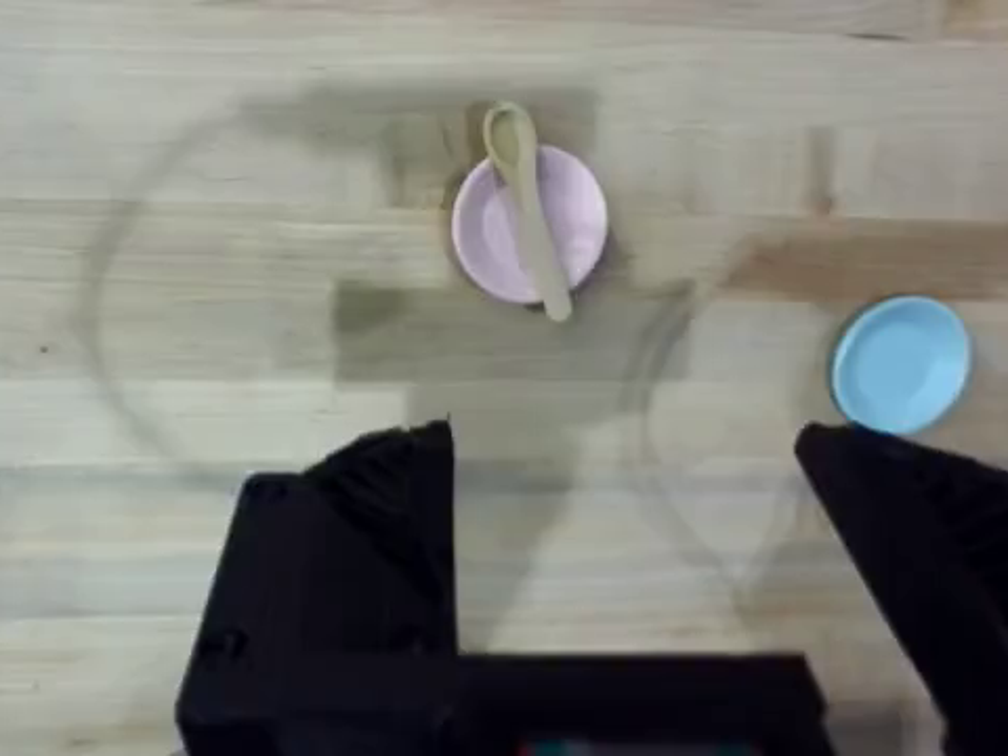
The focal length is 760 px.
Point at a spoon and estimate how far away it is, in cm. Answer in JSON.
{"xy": [526, 204], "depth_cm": 38.8}
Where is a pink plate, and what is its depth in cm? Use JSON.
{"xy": [570, 206], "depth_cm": 39.1}
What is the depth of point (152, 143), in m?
0.373
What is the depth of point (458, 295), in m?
0.405
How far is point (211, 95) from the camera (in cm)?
37.0
